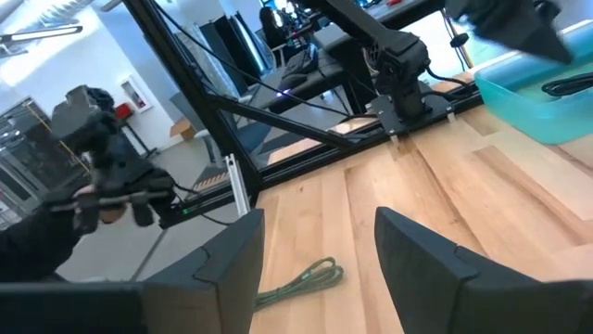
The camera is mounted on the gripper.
Only counting the approach direction, the teal bin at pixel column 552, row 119 is forward of the fingertip plane by 27.1 cm.
The horizontal offset in the image from the tool tip to the teal bin is 31.0 cm right.
